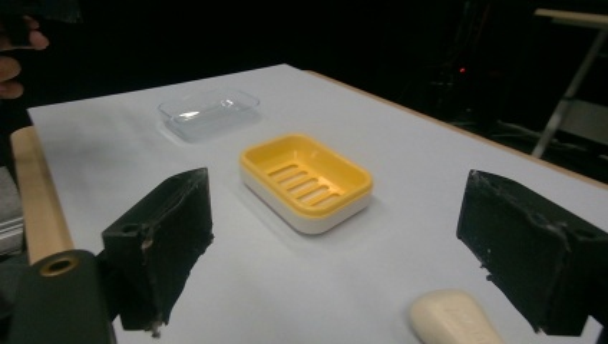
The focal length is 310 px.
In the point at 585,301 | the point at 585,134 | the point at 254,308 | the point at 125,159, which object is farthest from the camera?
the point at 585,134

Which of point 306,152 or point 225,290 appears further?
point 306,152

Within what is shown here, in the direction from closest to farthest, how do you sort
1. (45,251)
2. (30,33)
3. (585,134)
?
(45,251) < (30,33) < (585,134)

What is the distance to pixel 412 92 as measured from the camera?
7.099 feet

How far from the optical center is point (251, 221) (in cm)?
30.1

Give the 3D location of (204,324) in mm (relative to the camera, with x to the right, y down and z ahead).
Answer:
(-68, 105, 214)

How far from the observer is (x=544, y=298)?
65 millimetres

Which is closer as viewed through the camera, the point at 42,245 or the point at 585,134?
the point at 42,245

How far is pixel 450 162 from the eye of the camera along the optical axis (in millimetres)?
412

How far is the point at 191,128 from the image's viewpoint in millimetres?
454

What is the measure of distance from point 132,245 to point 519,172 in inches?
18.22

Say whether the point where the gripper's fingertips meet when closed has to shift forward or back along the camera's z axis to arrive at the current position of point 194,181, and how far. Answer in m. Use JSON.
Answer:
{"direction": "back", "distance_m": 0.029}

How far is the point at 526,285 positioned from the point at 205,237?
8.0cm

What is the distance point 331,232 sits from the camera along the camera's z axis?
29.4cm

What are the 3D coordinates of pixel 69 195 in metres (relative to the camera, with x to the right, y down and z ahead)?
(-0.240, 0.023, 0.318)

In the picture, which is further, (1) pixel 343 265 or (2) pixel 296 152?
(2) pixel 296 152

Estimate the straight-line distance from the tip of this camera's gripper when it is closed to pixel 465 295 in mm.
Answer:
157

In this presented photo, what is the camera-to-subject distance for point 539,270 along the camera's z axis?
0.066m

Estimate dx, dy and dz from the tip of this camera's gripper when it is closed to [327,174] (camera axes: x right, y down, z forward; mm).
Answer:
(19, -7, 236)

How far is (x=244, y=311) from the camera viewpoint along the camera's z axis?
0.224m

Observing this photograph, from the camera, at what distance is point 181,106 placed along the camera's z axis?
51.3 centimetres

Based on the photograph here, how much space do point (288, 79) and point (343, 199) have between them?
455 mm

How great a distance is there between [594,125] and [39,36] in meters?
1.860

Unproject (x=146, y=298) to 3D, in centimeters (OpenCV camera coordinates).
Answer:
(-3.2, 2.6, 6.4)

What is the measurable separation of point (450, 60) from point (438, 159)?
200.8cm

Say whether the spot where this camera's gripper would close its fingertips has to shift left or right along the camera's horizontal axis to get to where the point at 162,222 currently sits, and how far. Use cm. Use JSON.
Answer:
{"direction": "left", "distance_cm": 3.9}

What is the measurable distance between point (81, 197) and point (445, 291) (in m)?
0.347
